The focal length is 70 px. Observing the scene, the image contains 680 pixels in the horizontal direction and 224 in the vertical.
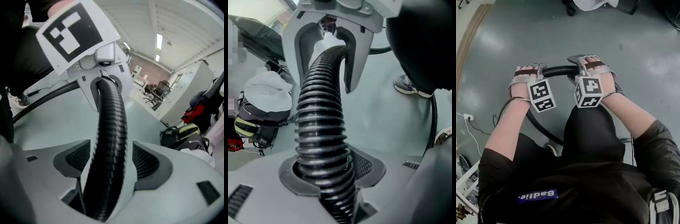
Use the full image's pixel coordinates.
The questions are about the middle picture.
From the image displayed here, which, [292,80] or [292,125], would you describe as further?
[292,80]

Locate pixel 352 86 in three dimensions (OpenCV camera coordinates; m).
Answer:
(0.019, -0.037, 0.099)

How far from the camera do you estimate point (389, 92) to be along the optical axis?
1.213 feet

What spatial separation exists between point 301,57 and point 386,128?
43.5 centimetres

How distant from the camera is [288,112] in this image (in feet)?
1.732

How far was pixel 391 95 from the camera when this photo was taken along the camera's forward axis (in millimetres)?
364

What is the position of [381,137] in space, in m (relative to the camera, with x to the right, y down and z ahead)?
(0.221, 0.136, 0.343)

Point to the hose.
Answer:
(322, 132)

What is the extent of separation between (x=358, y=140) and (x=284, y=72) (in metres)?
1.146

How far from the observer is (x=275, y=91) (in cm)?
41.7

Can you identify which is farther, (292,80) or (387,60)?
(292,80)

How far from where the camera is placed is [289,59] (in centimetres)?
6.7

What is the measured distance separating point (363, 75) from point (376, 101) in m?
0.187

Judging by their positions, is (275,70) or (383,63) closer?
(383,63)

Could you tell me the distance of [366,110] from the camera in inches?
15.36

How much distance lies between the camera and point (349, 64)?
0.082 m

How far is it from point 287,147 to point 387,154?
0.729 metres

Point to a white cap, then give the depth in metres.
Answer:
(266,104), 0.277 metres

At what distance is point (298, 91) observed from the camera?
54.9cm
